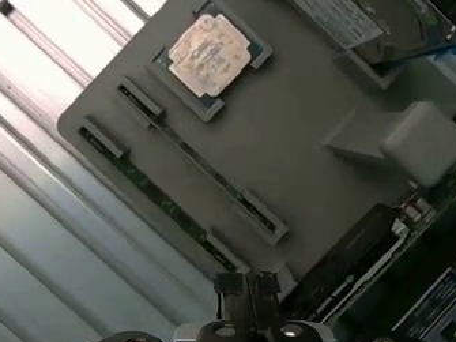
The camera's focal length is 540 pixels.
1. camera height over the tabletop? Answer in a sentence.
It's 370 mm up.
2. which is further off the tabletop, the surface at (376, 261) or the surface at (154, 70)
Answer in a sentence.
The surface at (376, 261) is higher.
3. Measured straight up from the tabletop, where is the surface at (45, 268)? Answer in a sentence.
Its height is 0 mm.
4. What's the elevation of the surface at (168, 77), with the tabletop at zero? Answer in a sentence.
Its height is 18 mm.
